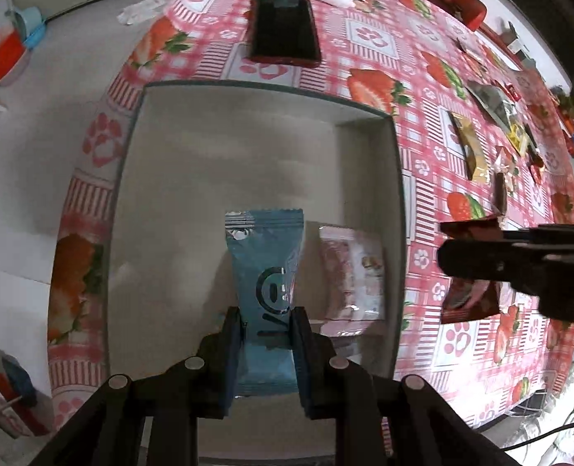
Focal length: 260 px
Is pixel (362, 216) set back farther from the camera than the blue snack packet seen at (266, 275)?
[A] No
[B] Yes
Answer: B
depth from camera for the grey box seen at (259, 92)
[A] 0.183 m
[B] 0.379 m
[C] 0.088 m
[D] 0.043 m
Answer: A
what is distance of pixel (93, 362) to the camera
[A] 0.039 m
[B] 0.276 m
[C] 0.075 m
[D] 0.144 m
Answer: D
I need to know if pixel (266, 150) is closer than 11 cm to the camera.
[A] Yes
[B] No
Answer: B
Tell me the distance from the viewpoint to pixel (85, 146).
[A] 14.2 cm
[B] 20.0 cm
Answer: A
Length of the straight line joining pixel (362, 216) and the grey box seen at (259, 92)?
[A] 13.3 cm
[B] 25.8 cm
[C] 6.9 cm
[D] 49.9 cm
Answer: A
